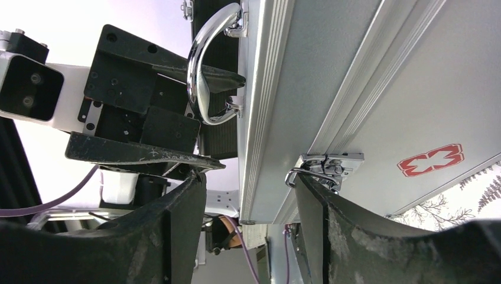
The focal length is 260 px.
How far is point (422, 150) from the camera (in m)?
0.147
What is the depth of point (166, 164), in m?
0.224
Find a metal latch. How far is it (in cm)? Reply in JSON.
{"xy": [329, 168], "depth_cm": 14.8}
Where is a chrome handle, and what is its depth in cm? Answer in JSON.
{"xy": [223, 20], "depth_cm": 14.4}
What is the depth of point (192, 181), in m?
0.124
